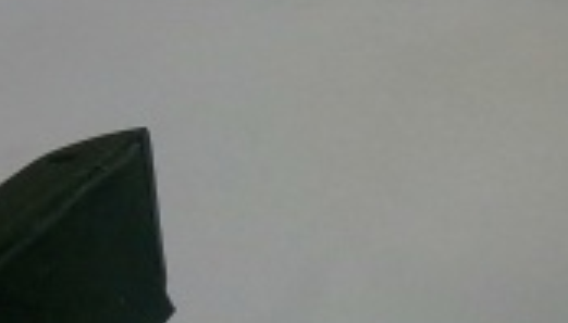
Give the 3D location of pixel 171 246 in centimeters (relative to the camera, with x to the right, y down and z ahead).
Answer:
(-3.3, 2.6, 23.2)

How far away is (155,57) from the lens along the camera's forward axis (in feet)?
1.05

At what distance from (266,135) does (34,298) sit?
0.654 ft

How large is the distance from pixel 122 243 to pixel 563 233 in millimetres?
168

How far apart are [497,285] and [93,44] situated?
0.696 feet

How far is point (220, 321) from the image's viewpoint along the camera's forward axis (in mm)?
207

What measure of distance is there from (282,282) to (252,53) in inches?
5.11

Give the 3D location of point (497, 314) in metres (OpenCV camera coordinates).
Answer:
(0.060, 0.044, 0.195)

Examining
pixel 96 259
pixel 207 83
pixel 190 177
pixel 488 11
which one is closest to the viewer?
pixel 96 259

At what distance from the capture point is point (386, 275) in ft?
0.69

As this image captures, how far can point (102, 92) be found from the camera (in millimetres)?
301

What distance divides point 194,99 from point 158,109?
1.4 cm

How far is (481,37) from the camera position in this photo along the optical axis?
0.31m

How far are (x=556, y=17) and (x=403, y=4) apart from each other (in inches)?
2.93

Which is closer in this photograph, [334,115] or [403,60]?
[334,115]

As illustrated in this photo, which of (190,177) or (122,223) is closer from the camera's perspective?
(122,223)

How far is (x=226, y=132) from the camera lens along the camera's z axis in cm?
27.4

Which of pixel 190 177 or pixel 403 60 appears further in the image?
pixel 403 60

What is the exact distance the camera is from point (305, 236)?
228 mm

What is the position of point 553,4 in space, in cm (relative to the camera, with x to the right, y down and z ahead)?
(13.1, -7.7, 32.8)

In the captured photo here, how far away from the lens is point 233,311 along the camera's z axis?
0.687ft

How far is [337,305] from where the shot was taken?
20.6cm

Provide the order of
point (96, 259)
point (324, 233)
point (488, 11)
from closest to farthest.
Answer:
point (96, 259) → point (324, 233) → point (488, 11)
